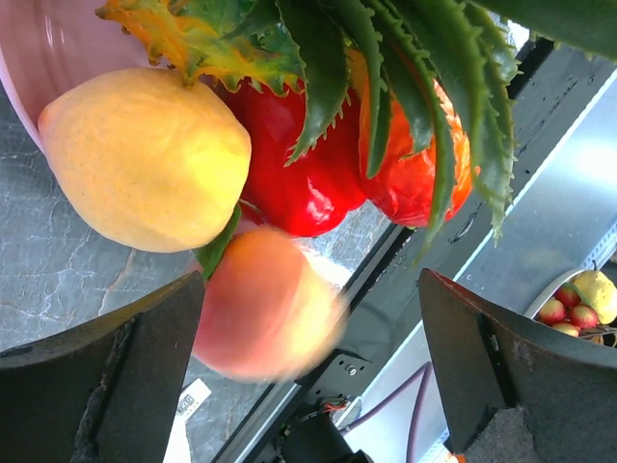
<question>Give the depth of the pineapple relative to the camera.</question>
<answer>About 0.102 m</answer>
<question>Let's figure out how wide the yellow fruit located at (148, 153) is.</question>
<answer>About 0.071 m</answer>
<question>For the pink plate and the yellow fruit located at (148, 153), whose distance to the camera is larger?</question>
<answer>The pink plate</answer>
